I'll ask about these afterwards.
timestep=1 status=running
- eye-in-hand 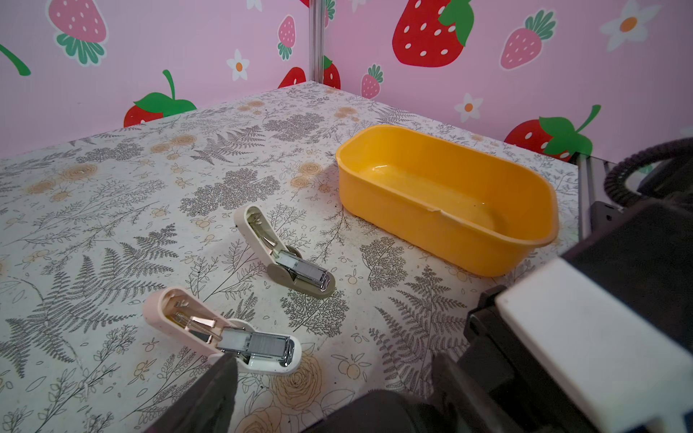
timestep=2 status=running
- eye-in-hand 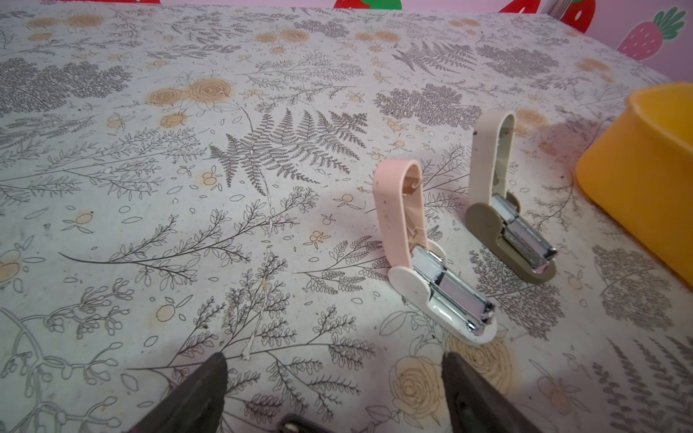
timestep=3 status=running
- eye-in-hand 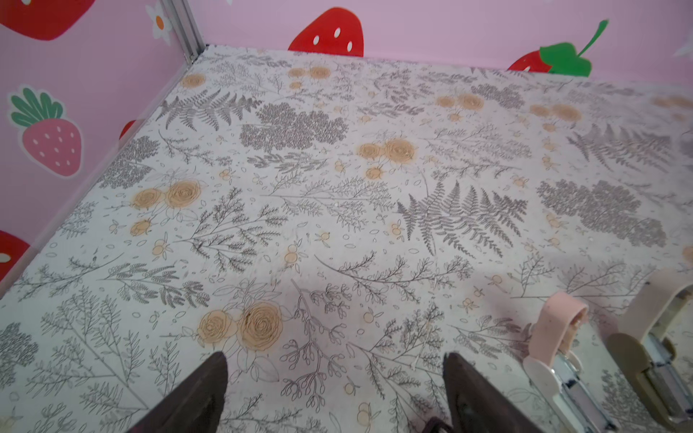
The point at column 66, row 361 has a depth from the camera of 7.8 inches.
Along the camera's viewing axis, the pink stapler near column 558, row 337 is 6.5 inches out.
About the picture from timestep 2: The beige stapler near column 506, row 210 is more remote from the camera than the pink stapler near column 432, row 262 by 1.1 inches.
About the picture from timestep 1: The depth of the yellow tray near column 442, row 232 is 9.8 inches.
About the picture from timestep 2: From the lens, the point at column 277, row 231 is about 6.6 inches away.
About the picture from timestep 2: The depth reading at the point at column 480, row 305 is 5.4 inches.
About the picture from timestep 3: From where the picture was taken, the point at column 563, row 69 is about 18.5 inches away.
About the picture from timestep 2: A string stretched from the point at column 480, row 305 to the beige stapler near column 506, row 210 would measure 2.9 inches.
